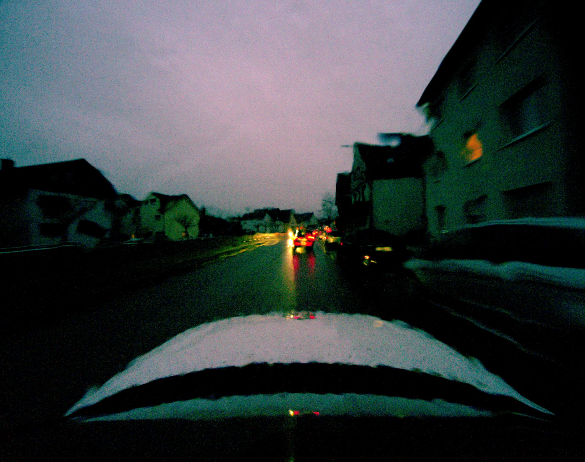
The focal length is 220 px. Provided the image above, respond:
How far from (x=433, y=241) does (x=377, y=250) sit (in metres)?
3.78

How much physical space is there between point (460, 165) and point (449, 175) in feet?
2.99

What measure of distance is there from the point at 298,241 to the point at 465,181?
10428mm

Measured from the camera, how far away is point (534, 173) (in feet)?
19.4

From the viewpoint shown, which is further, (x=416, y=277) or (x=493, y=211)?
(x=493, y=211)

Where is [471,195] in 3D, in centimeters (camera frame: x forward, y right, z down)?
(866, 693, -132)

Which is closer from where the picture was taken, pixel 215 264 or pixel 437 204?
pixel 215 264

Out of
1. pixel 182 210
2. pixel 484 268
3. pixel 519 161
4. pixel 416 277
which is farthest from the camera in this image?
pixel 182 210

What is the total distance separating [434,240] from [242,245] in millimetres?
17096

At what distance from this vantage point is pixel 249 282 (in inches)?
268

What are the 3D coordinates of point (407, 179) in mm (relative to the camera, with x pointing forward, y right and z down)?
(18285, 9248, -4183)

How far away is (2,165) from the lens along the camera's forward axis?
24.5 m

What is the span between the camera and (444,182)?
10.8 meters

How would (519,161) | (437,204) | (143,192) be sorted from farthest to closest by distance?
(143,192) > (437,204) > (519,161)

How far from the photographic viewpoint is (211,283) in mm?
6539

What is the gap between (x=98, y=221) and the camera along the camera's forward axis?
1046 inches

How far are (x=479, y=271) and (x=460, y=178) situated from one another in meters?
8.62

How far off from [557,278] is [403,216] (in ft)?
58.2

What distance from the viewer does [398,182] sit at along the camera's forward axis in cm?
1841

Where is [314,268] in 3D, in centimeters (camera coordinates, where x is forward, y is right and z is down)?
(879, 73, 155)

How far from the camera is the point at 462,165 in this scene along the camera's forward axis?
30.1ft

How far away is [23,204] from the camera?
2065 cm

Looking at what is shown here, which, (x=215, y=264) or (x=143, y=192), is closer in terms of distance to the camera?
(x=215, y=264)
